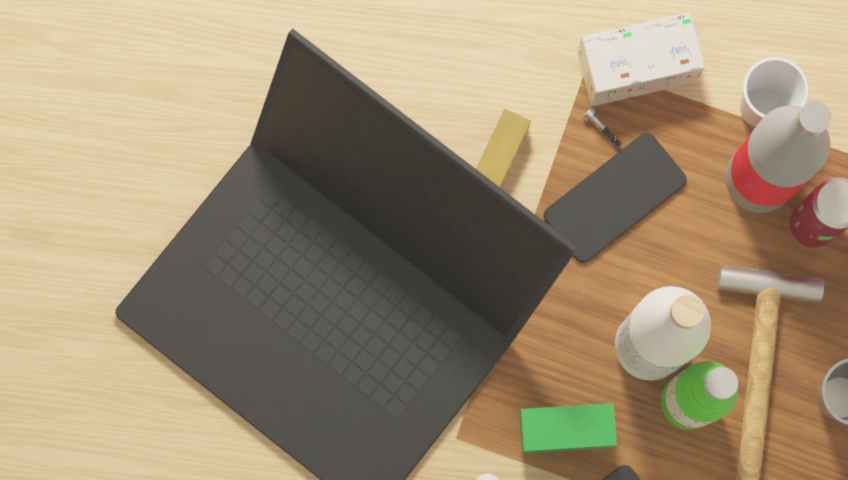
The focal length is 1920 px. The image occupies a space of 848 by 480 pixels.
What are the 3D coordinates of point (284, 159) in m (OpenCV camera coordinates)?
(-0.150, -0.087, 2.064)

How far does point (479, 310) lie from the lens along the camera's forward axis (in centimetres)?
203.7

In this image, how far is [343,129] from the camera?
77.00 inches

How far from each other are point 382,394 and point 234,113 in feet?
1.15

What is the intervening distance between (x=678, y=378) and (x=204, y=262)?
1.711 feet

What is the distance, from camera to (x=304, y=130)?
200.1 cm

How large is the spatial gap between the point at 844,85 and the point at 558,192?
0.34m

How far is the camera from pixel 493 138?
205.5 cm

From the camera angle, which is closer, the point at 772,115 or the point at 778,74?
the point at 772,115

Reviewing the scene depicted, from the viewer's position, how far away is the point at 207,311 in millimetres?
2055

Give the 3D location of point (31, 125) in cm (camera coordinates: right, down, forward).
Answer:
(-43.0, -12.5, 210.0)

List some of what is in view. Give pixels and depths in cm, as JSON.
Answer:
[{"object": "bolt", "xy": [601, 126], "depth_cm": 208.8}, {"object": "hammer", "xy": [762, 349], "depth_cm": 203.5}]

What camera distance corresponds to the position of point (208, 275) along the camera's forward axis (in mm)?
2061

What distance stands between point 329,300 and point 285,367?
86 millimetres

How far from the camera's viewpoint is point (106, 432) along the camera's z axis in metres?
2.05

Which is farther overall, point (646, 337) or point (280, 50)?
point (280, 50)

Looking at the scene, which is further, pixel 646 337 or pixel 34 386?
pixel 34 386

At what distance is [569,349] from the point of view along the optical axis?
206.0 cm
